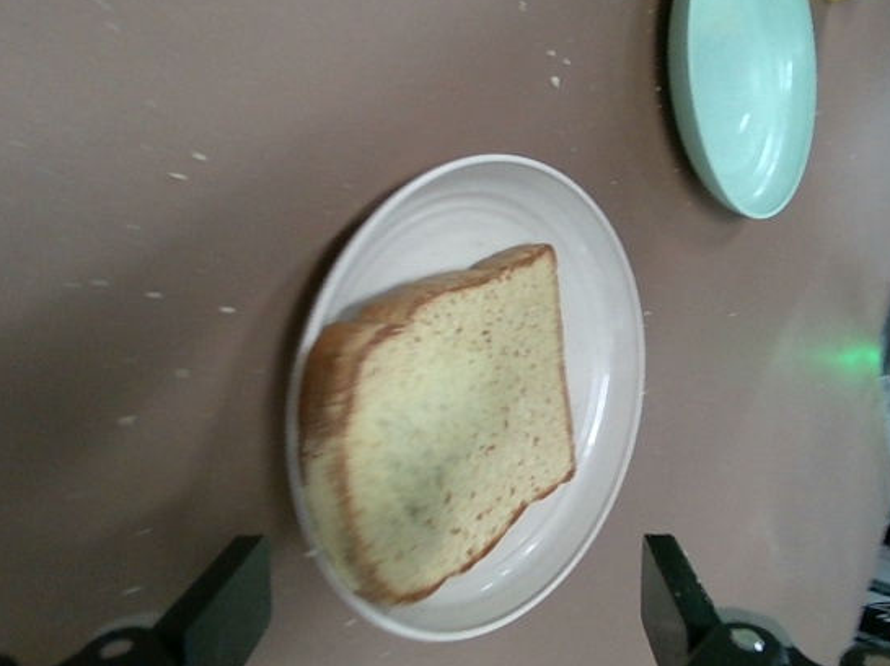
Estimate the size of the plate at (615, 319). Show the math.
Actual size ≈ 19.7 cm
Opposite edges: (398, 634), (533, 159)
Size in the image = √((533 - 398)² + (634 - 159)²) = 494 px
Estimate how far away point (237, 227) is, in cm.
21.1
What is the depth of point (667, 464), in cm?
42.4
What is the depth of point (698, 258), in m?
0.441
